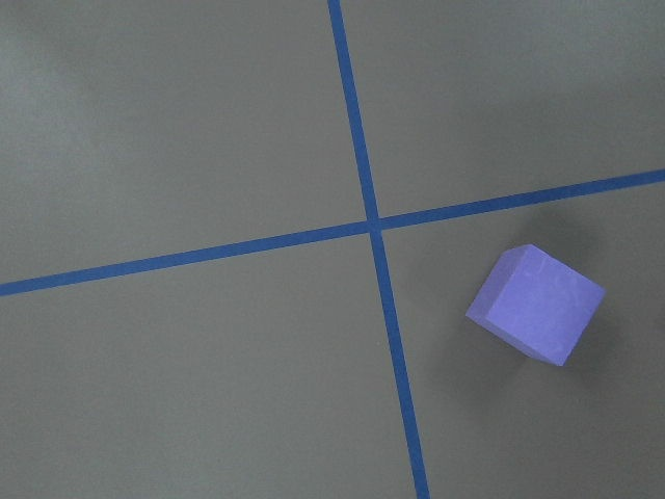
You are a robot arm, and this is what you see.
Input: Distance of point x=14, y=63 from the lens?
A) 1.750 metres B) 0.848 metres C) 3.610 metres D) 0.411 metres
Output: D) 0.411 metres
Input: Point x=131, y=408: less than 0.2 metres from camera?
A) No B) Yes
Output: A) No
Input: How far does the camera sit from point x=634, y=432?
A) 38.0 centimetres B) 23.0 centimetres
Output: A) 38.0 centimetres
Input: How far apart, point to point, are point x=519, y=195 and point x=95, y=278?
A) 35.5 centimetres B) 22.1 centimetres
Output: A) 35.5 centimetres
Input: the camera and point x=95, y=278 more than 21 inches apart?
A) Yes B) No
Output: B) No
